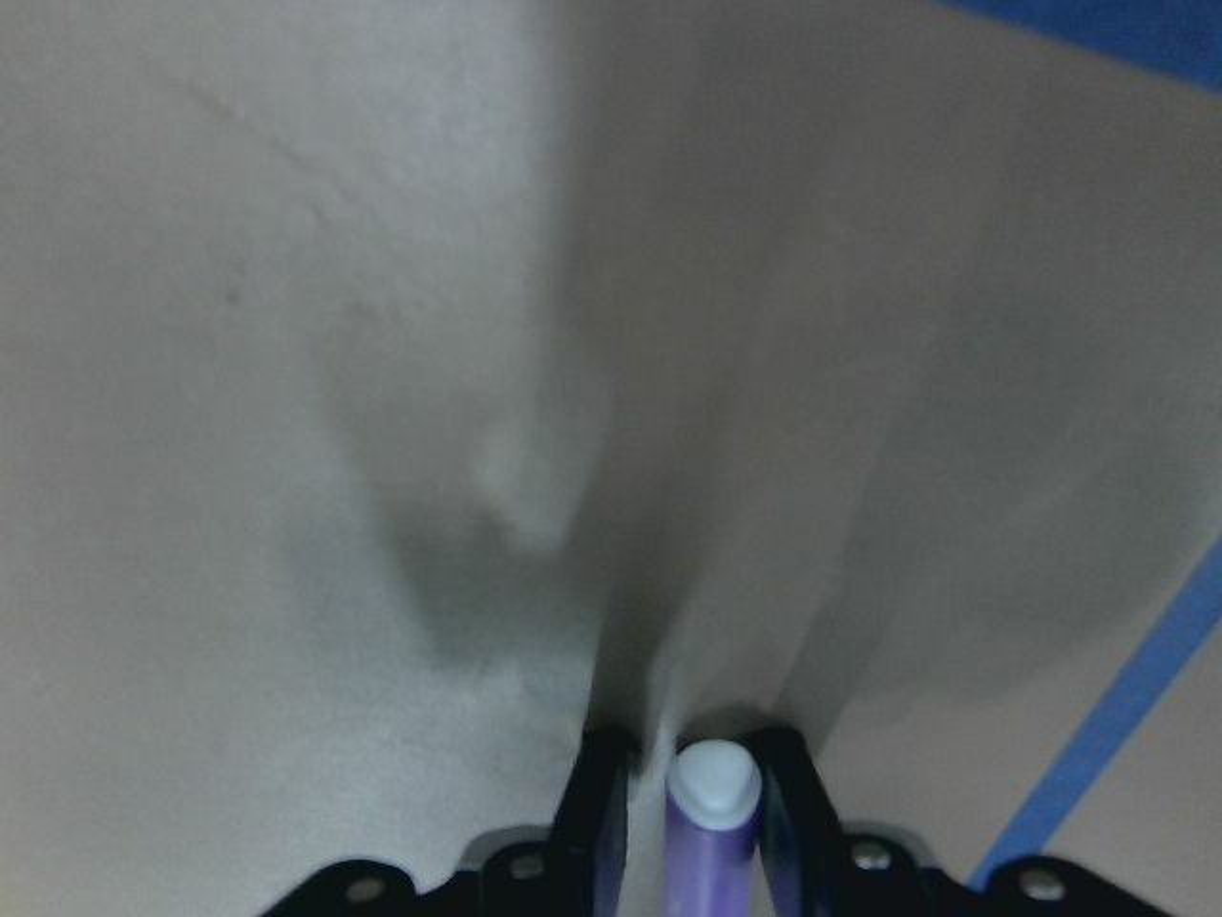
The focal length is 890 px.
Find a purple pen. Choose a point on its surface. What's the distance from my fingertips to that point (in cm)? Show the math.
Where the fingertips would meet: at (684, 779), depth ≈ 16.0 cm
Purple pen: at (715, 784), depth ≈ 13.7 cm
Ahead = object depth − fingertip depth = 13.7 − 16.0 = -2.3 cm
Right of the fingertips ≈ 0.3 cm
Down from the fingertips ≈ -0.8 cm
Total distance = √(ahead² + right² + down²) = √((-2.3)² + 0.3² + (-0.8)²) = 2.5 cm
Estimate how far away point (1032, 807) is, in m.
0.162
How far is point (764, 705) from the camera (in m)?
0.147
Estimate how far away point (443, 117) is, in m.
0.097
